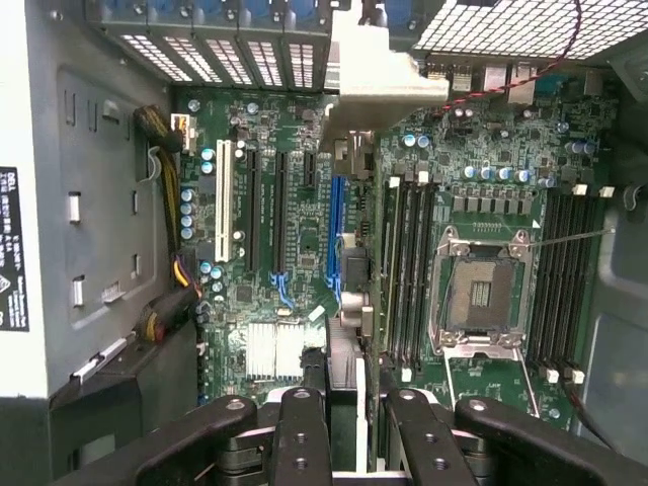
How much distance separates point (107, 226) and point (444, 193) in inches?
8.86

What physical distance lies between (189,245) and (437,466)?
10.00 inches

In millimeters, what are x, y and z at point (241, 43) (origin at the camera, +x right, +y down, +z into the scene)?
(-40, -100, 193)

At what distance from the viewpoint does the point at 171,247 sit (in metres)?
0.29

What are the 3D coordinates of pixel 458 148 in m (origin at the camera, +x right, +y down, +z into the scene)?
(0.100, -0.074, 0.294)

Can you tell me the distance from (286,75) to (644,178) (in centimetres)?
25.4

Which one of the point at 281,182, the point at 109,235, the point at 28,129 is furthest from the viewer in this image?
the point at 281,182

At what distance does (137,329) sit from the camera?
0.24 metres

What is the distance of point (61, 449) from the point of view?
0.17 metres

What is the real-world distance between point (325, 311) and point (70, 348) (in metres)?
0.17

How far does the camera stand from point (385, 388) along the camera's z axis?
0.12 metres

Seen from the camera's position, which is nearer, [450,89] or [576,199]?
[450,89]

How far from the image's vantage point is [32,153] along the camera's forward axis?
0.486 feet

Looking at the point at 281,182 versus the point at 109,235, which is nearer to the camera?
the point at 109,235

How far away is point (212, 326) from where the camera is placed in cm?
30.7

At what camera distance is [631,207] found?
0.921 ft

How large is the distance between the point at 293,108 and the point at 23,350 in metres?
0.21

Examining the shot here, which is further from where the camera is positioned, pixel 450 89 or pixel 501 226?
pixel 501 226

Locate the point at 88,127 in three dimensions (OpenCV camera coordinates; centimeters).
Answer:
(-11.0, -5.7, 18.4)

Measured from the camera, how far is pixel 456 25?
0.692 ft

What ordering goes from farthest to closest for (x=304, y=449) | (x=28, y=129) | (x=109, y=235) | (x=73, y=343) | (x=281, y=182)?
(x=281, y=182) → (x=109, y=235) → (x=73, y=343) → (x=28, y=129) → (x=304, y=449)

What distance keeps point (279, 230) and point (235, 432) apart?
0.21 metres

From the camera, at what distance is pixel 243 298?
30.4 cm
